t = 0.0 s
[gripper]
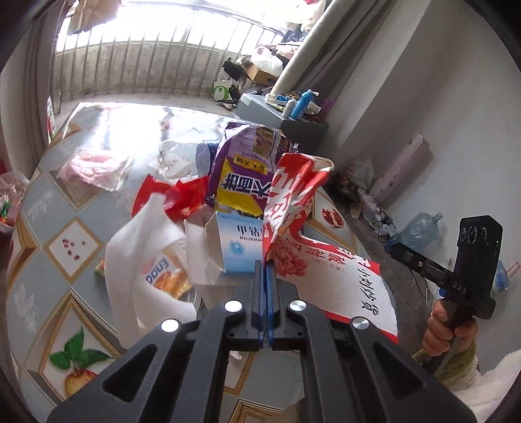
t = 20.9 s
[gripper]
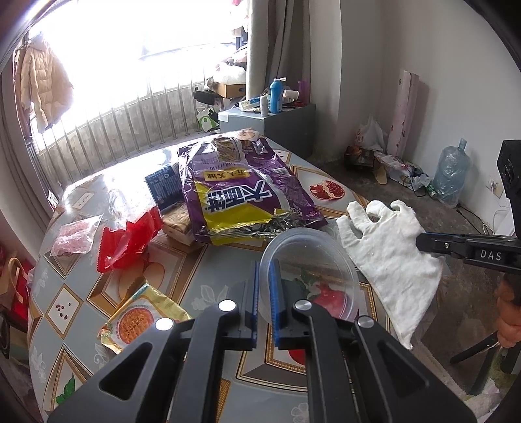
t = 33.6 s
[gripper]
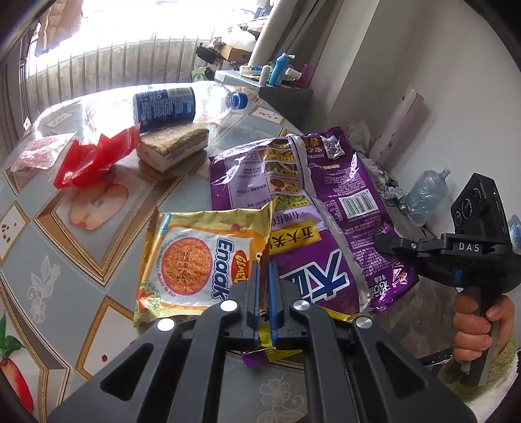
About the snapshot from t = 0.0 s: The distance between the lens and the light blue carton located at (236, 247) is 7.8 in.
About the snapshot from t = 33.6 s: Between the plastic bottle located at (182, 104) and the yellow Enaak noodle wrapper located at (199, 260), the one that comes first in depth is the yellow Enaak noodle wrapper.
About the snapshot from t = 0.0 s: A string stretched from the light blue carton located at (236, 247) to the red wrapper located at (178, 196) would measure 4.5 in.
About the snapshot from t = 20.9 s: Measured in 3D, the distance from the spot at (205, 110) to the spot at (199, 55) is 26.5 in.
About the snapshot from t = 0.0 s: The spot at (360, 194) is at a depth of 55.6 in.
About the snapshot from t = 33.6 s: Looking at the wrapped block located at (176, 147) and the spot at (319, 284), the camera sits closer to the spot at (319, 284).
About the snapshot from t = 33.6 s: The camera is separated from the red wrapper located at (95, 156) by 6.0 in.
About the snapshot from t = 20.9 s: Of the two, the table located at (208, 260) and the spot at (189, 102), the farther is the spot at (189, 102).
